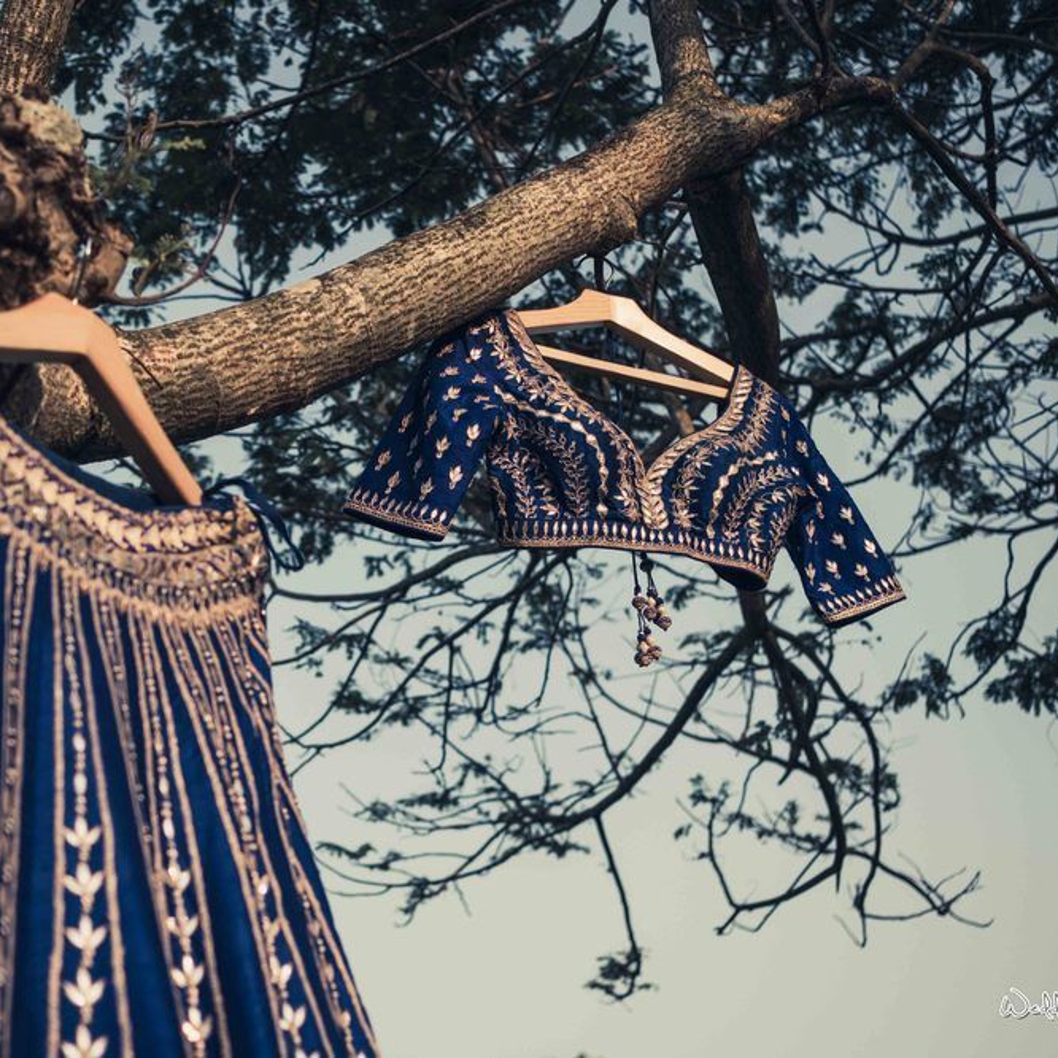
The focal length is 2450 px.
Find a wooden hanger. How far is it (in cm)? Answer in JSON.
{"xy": [97, 370], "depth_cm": 233.9}
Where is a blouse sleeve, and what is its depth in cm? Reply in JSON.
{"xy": [836, 545], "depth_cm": 317.0}
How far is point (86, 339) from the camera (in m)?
2.330
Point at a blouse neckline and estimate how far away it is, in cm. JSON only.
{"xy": [621, 436], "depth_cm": 291.8}
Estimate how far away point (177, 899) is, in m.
2.209
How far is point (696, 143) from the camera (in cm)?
330.1
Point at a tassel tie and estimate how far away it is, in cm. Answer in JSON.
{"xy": [647, 612], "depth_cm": 298.6}
